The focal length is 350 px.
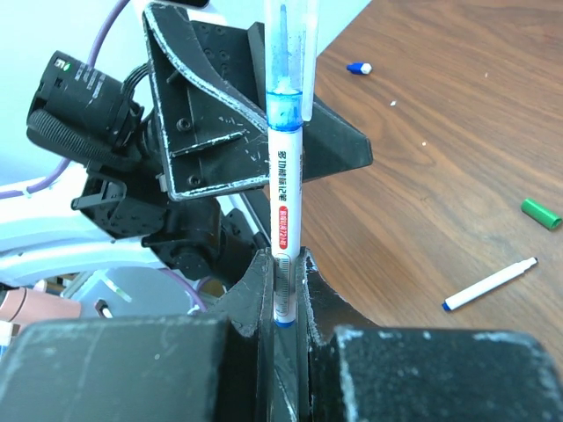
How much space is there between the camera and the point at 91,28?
0.481 metres

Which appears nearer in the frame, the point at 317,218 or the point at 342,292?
the point at 342,292

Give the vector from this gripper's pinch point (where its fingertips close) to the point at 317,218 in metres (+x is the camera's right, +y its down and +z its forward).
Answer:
(0.038, -0.015, 0.300)

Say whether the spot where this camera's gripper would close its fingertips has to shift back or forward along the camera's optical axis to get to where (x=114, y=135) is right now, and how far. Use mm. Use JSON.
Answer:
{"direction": "forward", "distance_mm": 95}

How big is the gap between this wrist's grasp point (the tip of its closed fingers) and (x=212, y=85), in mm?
82

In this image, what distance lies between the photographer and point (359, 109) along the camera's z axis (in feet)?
1.608

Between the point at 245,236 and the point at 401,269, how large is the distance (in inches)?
9.04

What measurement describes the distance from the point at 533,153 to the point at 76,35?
0.584m

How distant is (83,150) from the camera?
0.247 meters

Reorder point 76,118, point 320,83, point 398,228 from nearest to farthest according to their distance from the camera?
1. point 76,118
2. point 398,228
3. point 320,83

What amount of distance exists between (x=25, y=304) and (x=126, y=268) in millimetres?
182

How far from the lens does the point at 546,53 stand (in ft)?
1.182

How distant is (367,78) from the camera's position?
510mm

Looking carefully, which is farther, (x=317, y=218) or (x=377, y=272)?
(x=317, y=218)

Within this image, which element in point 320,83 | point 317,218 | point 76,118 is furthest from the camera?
point 320,83

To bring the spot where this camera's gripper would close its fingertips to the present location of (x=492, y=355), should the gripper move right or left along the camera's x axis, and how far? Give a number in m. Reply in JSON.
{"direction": "right", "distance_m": 0.021}

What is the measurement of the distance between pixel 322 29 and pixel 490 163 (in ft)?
1.327

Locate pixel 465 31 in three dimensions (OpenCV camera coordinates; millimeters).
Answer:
(227, -237, 437)

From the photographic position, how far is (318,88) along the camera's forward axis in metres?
0.568

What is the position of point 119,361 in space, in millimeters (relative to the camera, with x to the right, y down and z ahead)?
(-16, 14, 32)

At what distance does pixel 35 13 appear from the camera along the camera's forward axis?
17.46 inches

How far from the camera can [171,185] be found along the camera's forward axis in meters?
0.175

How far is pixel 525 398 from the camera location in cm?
3.0

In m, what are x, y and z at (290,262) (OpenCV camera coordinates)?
(0.001, 0.018, 0.135)

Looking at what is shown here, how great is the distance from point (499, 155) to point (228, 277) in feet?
1.077

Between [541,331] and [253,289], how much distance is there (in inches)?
10.71

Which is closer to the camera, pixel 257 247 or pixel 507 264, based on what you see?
pixel 507 264
